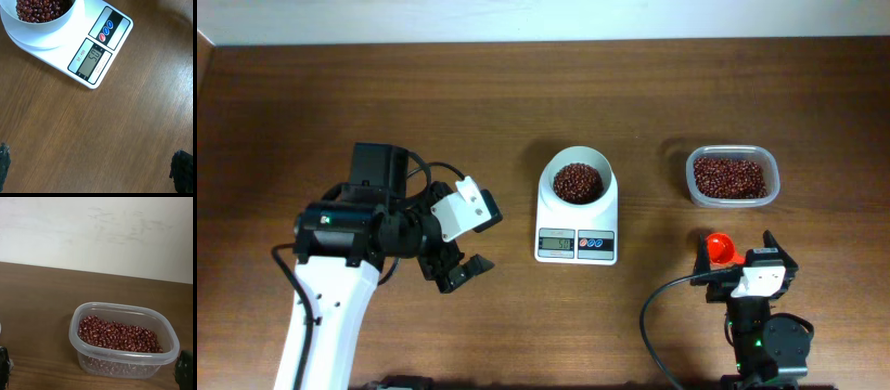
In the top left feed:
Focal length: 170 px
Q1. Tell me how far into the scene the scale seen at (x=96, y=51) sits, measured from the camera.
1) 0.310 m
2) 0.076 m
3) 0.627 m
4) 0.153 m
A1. 1

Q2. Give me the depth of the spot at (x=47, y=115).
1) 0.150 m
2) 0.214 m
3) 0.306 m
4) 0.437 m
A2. 3

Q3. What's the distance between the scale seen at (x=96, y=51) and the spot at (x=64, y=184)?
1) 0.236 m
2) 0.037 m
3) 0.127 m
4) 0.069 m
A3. 1

